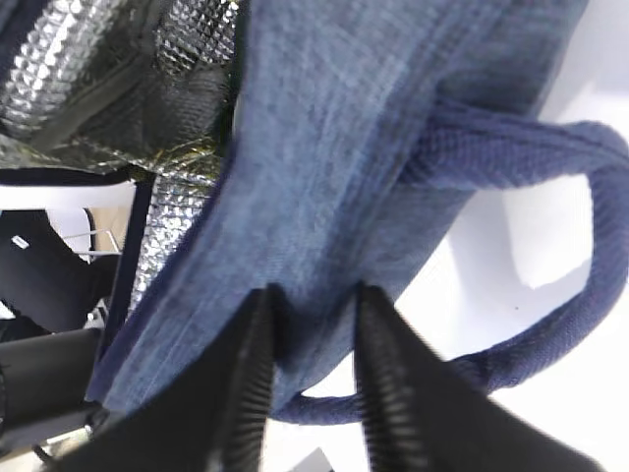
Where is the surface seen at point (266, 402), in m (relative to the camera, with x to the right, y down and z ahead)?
(-0.011, 0.040, 0.105)

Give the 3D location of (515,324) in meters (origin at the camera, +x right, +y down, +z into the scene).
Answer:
(0.085, 0.046, 0.208)

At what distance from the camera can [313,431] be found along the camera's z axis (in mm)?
290

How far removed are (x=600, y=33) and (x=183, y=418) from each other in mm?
193

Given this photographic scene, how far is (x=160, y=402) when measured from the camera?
72mm

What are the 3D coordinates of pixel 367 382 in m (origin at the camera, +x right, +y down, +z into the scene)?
(0.011, 0.035, 0.102)

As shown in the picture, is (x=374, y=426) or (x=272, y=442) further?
(x=272, y=442)

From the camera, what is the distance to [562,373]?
0.197 m

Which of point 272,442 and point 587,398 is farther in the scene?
point 272,442

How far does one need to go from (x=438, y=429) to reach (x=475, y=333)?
168mm

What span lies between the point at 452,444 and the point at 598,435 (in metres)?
0.168

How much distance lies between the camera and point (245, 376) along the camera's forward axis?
0.081 metres

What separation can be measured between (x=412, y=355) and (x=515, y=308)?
0.463 ft

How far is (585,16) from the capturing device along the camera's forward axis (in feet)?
0.600

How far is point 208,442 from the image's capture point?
6.1cm

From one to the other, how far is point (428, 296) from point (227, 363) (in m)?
0.168

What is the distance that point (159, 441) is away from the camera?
2.42 inches

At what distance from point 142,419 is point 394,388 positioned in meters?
0.038

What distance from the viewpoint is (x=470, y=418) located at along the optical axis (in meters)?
0.067

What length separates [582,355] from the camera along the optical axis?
191mm

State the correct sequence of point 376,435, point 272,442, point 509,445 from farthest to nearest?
point 272,442 > point 376,435 > point 509,445

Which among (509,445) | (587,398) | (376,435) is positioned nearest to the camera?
(509,445)

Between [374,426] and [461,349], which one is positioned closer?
[374,426]
